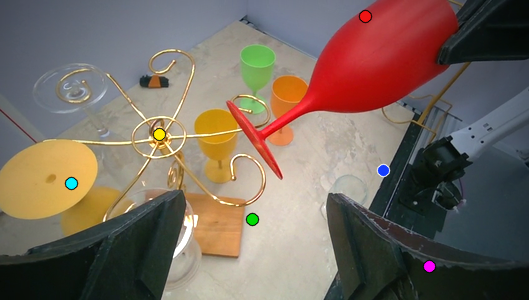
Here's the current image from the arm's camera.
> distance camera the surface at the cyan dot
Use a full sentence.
The distance between the lens and the surface at the cyan dot is 23.1 cm.
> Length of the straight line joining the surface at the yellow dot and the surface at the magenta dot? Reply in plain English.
Straight-line distance, the surface at the yellow dot to the surface at the magenta dot: 27.6 cm.
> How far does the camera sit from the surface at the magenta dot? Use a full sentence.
Along the camera's viewing axis, the surface at the magenta dot is 5.7 cm out.
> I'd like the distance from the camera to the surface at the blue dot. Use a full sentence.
The estimated depth of the surface at the blue dot from the camera is 69.3 cm.
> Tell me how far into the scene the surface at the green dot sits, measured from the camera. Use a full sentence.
The distance from the camera to the surface at the green dot comes out to 58.1 cm.
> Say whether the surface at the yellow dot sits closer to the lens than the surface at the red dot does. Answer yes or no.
No.
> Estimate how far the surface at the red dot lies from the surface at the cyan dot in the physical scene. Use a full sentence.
Measured in 3D, the distance from the surface at the cyan dot to the surface at the red dot is 27.7 cm.
